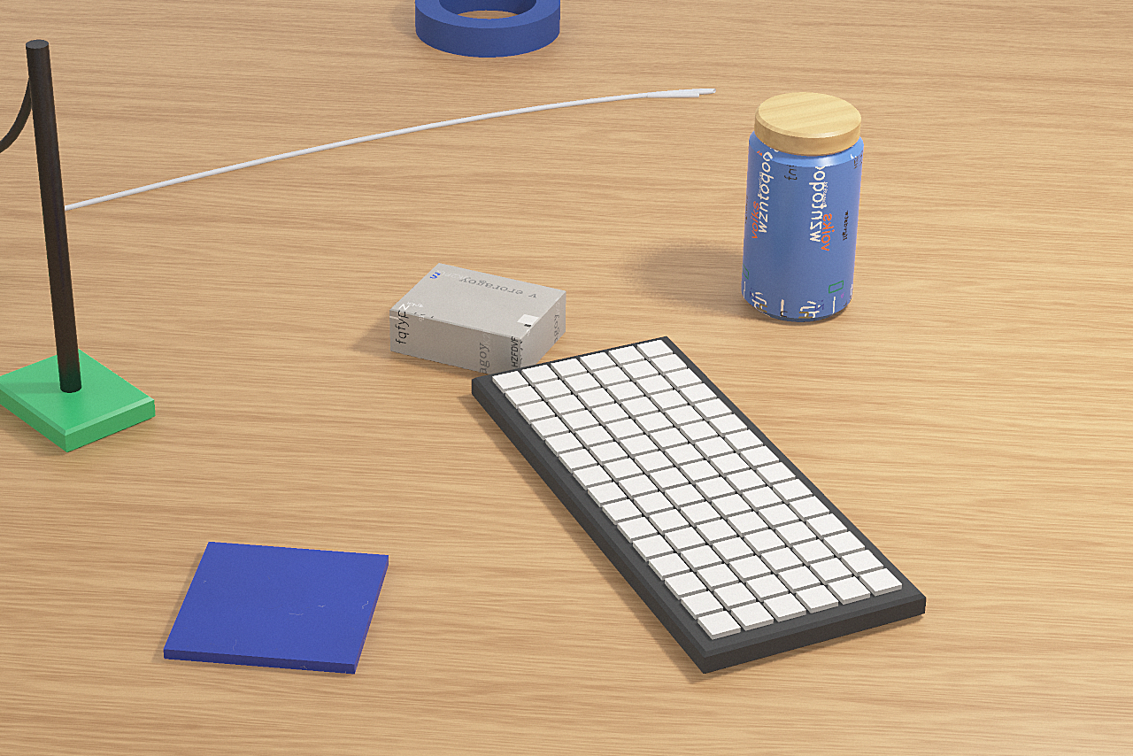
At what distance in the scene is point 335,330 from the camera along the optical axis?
1.60 m

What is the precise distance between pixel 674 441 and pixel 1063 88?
24.46 inches

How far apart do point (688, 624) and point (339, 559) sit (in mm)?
195

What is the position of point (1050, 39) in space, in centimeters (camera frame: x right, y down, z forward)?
(37.9, -26.5, 201.6)

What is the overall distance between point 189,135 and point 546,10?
31.4 centimetres

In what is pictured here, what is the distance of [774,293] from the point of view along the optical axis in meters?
1.60

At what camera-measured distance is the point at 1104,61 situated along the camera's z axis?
1.98 meters

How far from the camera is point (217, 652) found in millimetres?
1299

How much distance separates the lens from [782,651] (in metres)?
1.31

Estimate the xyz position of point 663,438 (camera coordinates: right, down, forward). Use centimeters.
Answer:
(5.5, 3.4, 146.2)

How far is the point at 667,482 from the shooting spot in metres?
1.42

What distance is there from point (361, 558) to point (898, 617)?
286 millimetres

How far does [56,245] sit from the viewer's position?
4.767 feet

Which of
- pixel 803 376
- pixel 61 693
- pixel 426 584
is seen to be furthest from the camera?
pixel 803 376

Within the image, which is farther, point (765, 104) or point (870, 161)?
point (870, 161)

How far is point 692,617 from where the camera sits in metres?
1.32

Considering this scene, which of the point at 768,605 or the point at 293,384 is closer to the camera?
the point at 768,605
